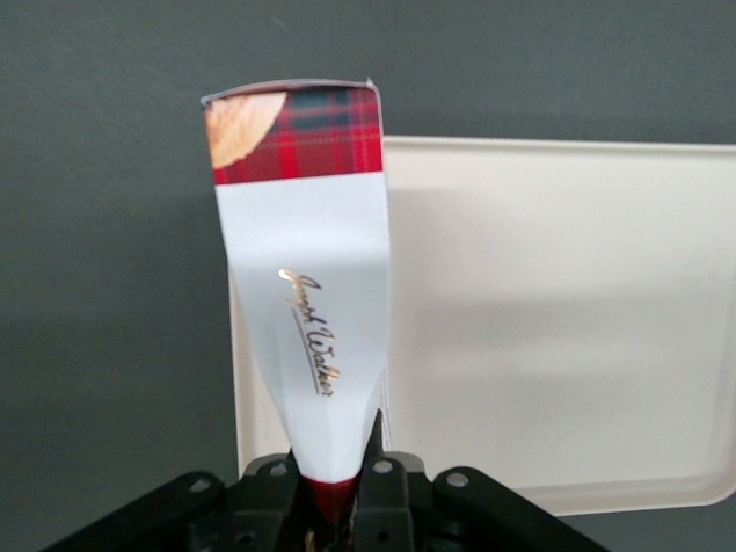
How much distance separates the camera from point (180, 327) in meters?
0.295

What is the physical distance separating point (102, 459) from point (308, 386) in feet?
0.908

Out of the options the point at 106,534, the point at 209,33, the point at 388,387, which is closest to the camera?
the point at 106,534

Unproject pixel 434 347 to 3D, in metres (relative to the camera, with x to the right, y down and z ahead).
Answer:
(0.046, 0.049, 0.311)

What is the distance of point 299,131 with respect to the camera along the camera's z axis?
0.323 feet

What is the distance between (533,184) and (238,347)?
0.735ft

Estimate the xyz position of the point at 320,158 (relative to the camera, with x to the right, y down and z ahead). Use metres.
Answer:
(-0.010, -0.026, 0.099)

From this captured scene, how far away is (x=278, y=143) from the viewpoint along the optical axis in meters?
0.099

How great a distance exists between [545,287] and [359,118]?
0.824 feet

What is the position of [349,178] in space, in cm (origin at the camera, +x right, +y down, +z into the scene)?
(-0.4, -2.2, 10.1)

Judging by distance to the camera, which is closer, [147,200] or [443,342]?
[147,200]

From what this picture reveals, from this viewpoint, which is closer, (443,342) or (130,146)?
(130,146)

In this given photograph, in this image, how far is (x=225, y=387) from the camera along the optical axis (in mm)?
305

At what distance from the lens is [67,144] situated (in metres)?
0.269

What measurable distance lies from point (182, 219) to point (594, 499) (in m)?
0.362

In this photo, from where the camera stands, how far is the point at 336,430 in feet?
0.362

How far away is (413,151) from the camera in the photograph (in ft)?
0.942

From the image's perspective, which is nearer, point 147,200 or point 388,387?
point 147,200

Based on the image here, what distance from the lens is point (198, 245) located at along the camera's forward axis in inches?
11.29

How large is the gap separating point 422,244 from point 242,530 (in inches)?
9.11

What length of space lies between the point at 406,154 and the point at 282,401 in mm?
211

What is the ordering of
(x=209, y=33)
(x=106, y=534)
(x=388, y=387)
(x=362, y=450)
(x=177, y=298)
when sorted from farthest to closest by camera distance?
(x=388, y=387), (x=177, y=298), (x=209, y=33), (x=362, y=450), (x=106, y=534)

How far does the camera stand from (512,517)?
0.093 metres
